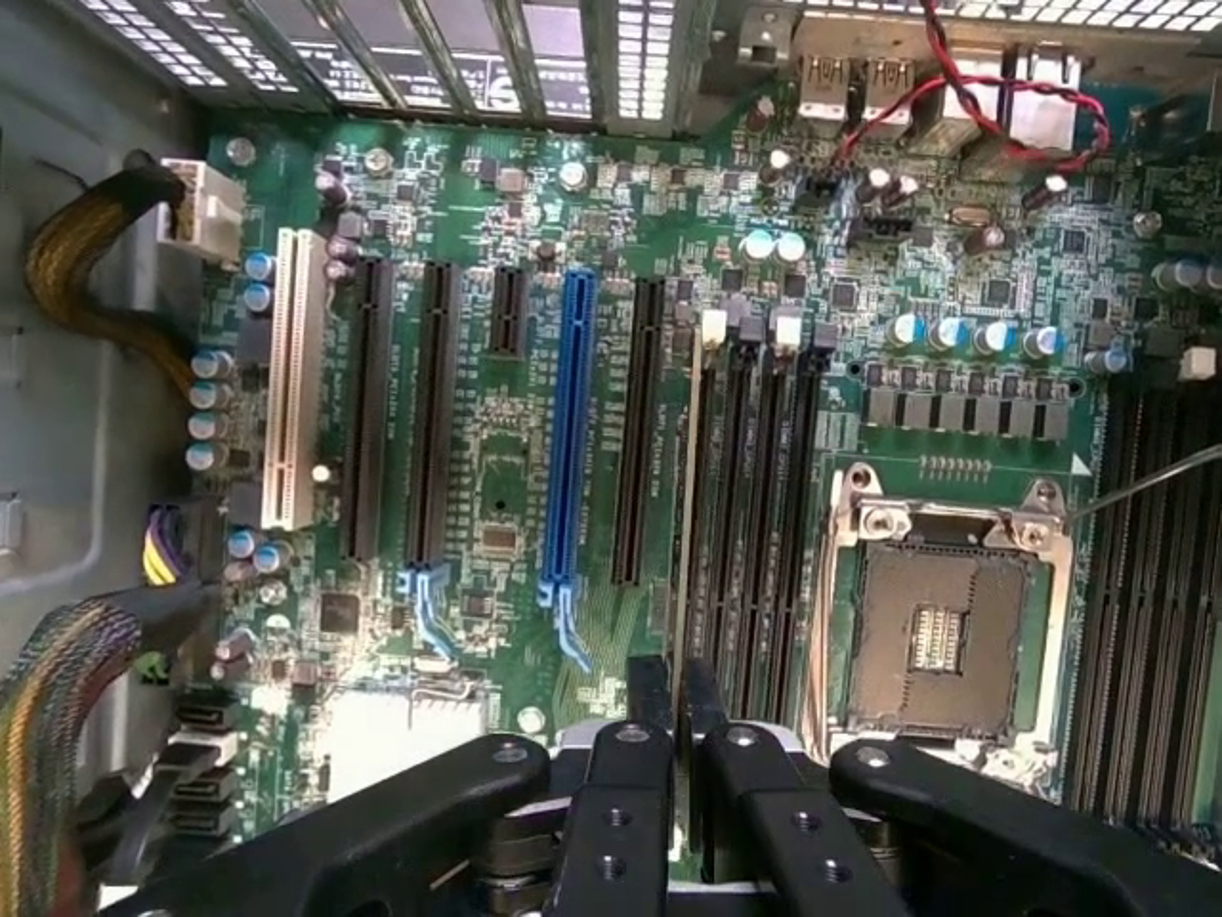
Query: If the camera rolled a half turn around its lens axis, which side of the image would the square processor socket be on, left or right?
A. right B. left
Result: B. left
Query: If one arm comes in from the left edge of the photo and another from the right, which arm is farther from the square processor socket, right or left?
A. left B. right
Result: A. left
